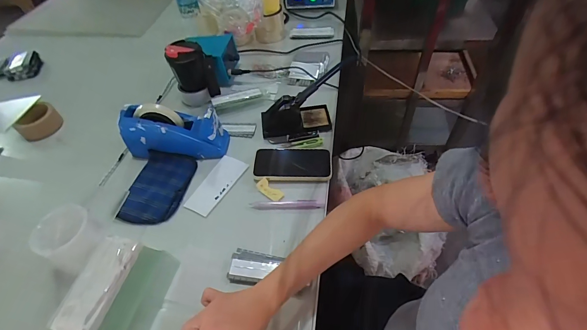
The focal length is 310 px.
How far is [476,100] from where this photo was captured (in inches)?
56.13

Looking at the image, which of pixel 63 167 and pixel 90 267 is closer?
pixel 90 267

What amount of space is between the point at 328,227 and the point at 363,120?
1.26 metres

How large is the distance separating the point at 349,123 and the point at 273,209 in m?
1.15

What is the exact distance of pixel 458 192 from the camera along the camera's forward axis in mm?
312

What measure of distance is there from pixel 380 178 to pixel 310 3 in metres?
0.65

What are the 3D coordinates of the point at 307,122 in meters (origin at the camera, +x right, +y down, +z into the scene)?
(0.034, -0.102, 0.751)

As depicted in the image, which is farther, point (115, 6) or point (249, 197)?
point (115, 6)

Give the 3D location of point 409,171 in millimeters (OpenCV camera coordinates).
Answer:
(404, 22, 1099)

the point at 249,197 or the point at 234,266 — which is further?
the point at 249,197

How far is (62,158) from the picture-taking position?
2.321 feet

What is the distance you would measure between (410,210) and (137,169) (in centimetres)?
56.7

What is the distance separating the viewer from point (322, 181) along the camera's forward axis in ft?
2.11

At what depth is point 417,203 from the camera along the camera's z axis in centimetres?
39.9

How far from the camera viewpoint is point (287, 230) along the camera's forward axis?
58.0cm

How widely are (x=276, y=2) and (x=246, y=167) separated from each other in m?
0.56

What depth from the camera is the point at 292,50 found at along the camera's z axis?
986mm

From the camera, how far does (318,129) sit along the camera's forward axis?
740 mm

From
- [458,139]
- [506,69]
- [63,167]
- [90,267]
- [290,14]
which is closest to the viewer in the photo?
[90,267]

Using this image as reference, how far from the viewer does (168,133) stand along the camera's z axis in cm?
66.0

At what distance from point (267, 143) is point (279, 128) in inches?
2.12

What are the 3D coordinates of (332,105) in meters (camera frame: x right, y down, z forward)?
(0.102, -0.157, 0.827)

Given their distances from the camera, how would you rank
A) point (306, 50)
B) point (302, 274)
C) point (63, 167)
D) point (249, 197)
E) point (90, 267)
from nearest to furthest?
point (302, 274) → point (90, 267) → point (249, 197) → point (63, 167) → point (306, 50)
